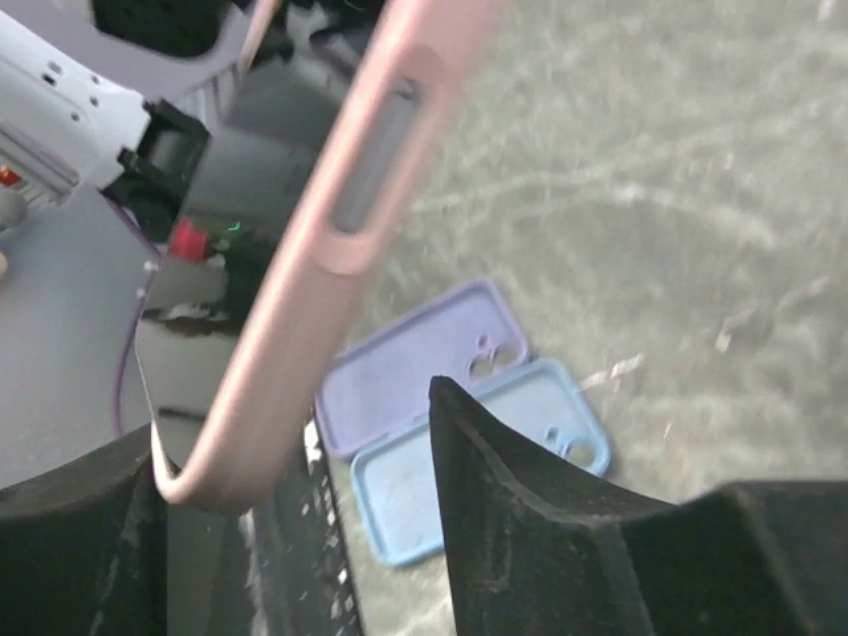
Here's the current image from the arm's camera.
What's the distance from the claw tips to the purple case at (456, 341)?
260 millimetres.
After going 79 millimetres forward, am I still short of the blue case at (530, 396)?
yes
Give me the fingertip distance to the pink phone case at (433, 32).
Looks like 102 millimetres.
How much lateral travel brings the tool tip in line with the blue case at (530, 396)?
Roughly 113 millimetres right for the blue case at (530, 396).
